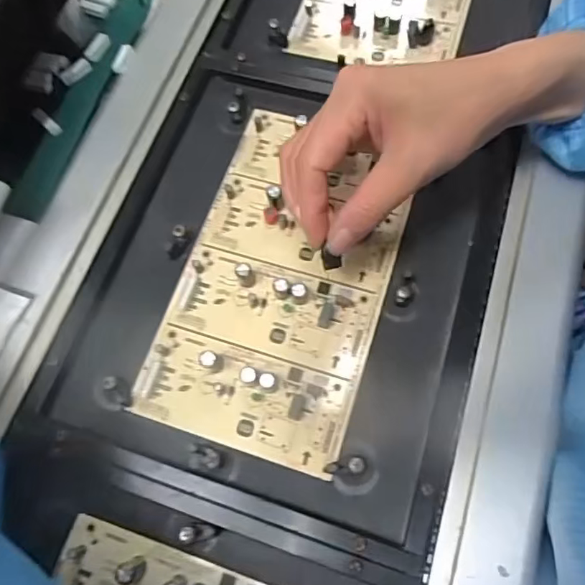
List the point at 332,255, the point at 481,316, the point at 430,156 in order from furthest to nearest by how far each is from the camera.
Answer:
the point at 481,316, the point at 332,255, the point at 430,156

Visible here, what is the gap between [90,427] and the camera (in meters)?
0.293

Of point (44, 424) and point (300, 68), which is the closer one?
point (44, 424)

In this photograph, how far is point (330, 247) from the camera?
274 millimetres

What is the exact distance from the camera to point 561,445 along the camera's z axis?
0.272 metres

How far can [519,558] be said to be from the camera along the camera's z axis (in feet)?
0.828

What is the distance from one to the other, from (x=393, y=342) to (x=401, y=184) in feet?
0.329

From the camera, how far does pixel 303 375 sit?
0.990 ft

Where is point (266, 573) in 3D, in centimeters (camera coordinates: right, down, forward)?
(-1.3, 14.6, 26.6)

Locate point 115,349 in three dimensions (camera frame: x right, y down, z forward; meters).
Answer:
(-0.109, 0.035, 0.315)

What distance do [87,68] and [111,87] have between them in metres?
0.022

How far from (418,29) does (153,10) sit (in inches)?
8.11

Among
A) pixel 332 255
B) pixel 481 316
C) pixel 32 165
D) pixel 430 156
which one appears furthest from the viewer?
pixel 32 165

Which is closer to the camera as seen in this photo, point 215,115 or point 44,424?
point 44,424

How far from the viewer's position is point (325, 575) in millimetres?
260

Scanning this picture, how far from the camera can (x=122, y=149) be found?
14.41 inches

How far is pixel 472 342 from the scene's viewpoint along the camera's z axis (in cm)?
30.4

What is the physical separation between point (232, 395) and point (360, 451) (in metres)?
0.080

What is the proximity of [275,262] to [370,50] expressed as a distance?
184mm

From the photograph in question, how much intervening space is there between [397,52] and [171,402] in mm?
296

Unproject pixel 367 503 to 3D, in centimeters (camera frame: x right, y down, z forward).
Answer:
(4.0, 11.4, 27.5)

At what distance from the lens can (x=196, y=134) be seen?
362 mm

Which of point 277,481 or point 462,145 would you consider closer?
point 462,145
